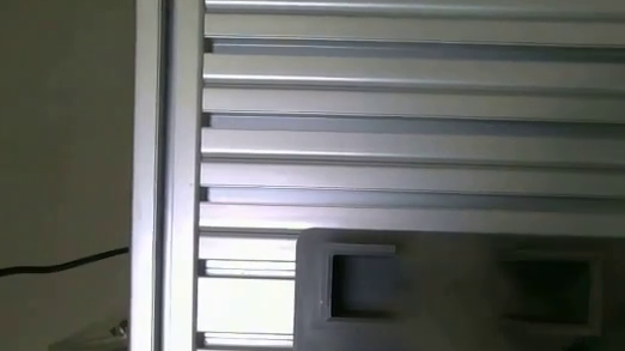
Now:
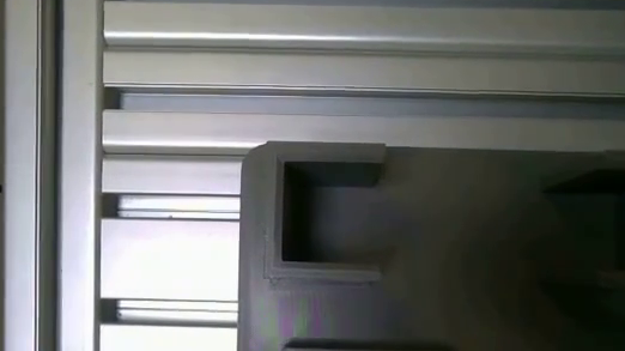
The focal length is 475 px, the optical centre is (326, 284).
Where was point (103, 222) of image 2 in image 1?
[199, 279]
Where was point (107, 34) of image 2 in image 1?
[203, 150]
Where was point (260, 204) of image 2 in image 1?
[311, 271]
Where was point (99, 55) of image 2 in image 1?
[197, 165]
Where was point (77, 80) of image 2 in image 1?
[181, 181]
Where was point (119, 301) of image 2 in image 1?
[206, 333]
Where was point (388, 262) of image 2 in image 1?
[395, 309]
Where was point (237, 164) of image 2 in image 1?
[293, 241]
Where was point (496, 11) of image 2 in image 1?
[470, 136]
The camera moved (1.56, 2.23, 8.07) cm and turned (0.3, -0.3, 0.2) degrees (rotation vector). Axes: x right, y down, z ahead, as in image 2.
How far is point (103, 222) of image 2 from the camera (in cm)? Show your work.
Match in image 1: (199, 279)
Lens distortion: small
With the camera's turn undone = (199, 279) rotated by (-0.3, 0.3, -0.2) degrees = (202, 282)
Shift in x = 202 - 103 = 99 px
Pixels from centre = 202 - 326 = -124 px
Depth = (focal length * move right - pixels from centre * move ahead) / shift = (475 * 1.56 - (-124) * 8.07) / 99 = (741 - (-1000.68)) / 99 = 1741.68 / 99 = 17.6 cm
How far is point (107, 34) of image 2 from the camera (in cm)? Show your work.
Match in image 1: (203, 150)
Lens distortion: small
With the camera's turn undone = (203, 150) rotated by (-0.3, 0.3, -0.2) degrees = (205, 153)
Shift in y = 153 - 34 = 119 px
Pixels from centre = 153 - 284 = -131 px
Depth = (focal length * move down - pixels from centre * move ahead) / shift = (475 * 2.23 - (-131) * 8.07) / 119 = (1059.25 - (-1057.17)) / 119 = 2116.42 / 119 = 17.8 cm
